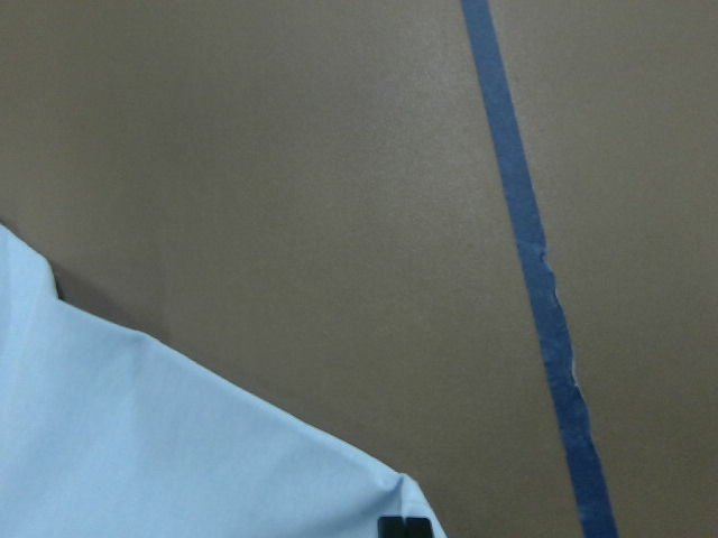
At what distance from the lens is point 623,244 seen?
17.7 cm

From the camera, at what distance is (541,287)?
0.177m

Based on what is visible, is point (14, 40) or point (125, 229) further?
point (14, 40)

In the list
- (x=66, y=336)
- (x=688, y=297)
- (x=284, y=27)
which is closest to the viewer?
(x=688, y=297)

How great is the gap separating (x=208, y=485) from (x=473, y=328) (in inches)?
4.06

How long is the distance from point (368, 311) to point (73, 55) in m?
0.169

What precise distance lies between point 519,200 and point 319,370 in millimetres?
93

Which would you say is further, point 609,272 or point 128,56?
point 128,56

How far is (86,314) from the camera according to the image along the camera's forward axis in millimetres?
192

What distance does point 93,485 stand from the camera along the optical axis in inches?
7.03

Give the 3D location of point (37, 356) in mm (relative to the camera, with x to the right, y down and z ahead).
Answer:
(-119, 33, 191)

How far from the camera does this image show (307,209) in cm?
19.3

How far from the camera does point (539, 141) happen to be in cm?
18.9

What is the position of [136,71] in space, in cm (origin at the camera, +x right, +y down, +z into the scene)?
(-9.3, -8.2, 21.6)

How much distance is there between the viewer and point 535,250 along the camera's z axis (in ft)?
0.590

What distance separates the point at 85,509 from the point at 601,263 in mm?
195

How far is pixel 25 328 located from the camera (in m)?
0.195

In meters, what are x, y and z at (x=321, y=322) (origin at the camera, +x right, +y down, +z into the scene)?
(-0.014, 0.019, 0.183)

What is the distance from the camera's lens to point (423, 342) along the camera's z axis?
17.7 cm

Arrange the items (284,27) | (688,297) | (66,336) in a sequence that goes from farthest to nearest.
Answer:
1. (284,27)
2. (66,336)
3. (688,297)

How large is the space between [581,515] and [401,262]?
0.321 ft

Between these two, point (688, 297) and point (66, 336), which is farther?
point (66, 336)

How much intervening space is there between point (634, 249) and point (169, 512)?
17.9 cm
